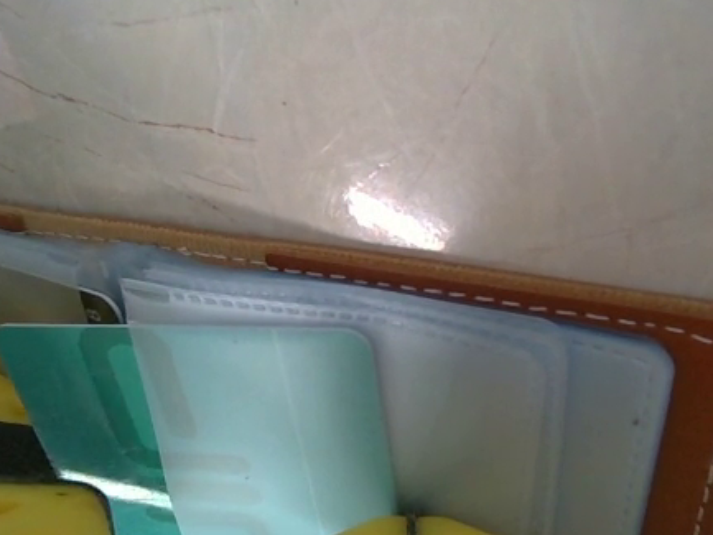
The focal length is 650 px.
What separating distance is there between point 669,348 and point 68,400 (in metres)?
0.08

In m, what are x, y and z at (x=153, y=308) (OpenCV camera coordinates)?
(-0.026, 0.005, 0.084)

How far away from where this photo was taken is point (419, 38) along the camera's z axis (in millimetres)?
65

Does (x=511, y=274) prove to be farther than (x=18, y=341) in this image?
No

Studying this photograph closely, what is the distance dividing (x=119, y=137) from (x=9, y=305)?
0.04 meters

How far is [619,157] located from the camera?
6.1 cm

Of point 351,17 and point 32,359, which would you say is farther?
point 32,359

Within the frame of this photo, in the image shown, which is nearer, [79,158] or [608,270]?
[608,270]

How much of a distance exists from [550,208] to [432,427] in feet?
0.10

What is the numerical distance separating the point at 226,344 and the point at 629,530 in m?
0.06

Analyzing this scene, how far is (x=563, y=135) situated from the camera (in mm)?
62

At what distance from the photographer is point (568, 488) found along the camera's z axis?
0.08 metres

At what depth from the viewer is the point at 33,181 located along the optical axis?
0.10m

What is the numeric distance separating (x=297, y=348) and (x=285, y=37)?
0.04 m

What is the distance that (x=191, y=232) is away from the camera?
0.292 ft

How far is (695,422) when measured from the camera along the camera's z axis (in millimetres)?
66

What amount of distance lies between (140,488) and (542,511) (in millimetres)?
60

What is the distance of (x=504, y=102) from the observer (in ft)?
0.21

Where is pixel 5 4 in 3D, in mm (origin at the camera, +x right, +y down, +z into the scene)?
(-44, -33, 87)

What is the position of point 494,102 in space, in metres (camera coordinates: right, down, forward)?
(0.014, -0.016, 0.064)

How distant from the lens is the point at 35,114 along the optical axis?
0.09 m
